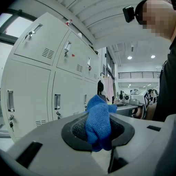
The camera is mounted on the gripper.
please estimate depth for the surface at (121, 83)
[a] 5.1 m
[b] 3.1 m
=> a
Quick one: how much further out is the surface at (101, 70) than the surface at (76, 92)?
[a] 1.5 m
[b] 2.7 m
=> a
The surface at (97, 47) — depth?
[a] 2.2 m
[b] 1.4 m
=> b
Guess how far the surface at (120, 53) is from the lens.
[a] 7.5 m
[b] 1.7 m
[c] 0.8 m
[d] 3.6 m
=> d
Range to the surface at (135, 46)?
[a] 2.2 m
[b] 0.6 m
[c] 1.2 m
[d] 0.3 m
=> a
